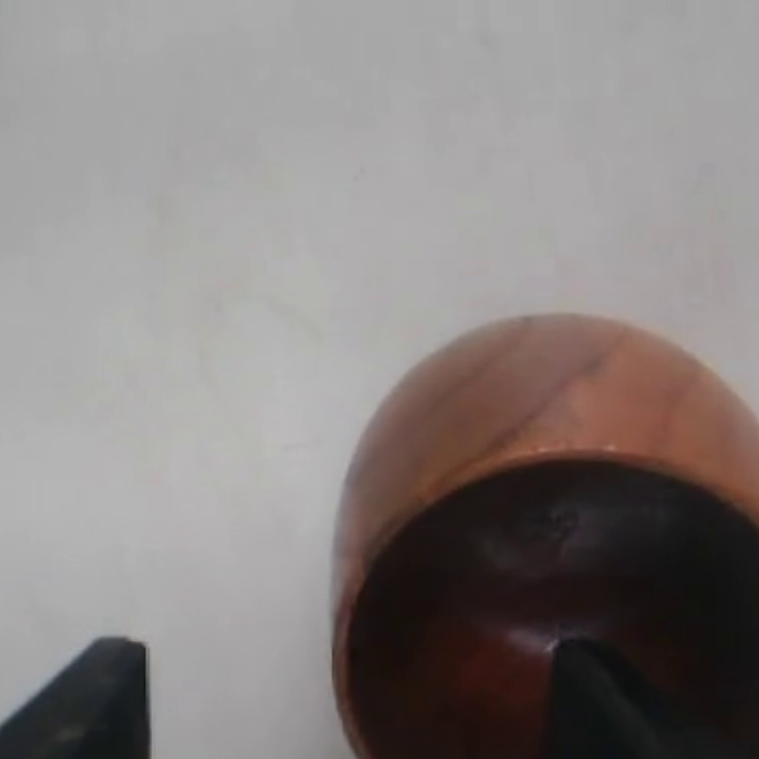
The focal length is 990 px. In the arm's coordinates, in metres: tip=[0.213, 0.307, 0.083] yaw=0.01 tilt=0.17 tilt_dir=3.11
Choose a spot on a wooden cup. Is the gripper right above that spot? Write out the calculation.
Wooden cup: at (561, 509)
Going straight down, the gripper lands at: (399, 541)
Gap right in the image ≈ 0.026 m
Gap up in the image ≈ 0.004 m
Image right, in the arm's axes = (cos(yaw), sin(yaw)) = (cos(0.01), sin(0.01)) = (1.000, 0.010)
Image up, in the arm's axes = (-sin(yaw), cos(yaw)) = (-0.010, 1.000)
Move = gap right · image right + gap up · image up = 0.026 · (1.000, 0.010) + 0.004 · (-0.010, 1.000) = (0.026, 0.004) m
New position = tip + move = (0.213, 0.307) + (0.026, 0.004) = (0.239, 0.311) m
Length of the move = √(0.026² + 0.004²) = 0.026 m
Lined up (within 0.02 m)? 0.026 ≥ 0.02, so no
